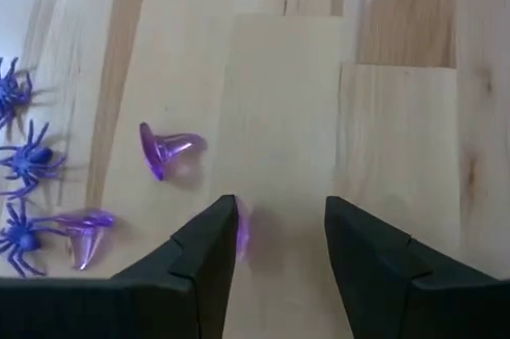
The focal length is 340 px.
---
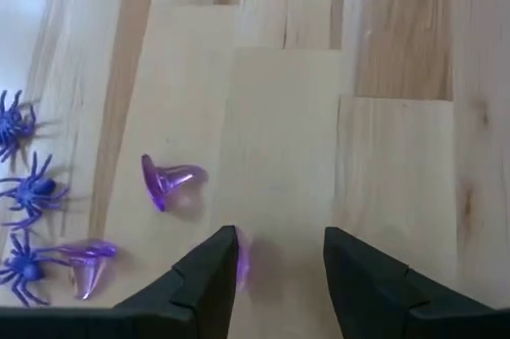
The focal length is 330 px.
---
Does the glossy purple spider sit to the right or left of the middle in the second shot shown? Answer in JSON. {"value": "left"}
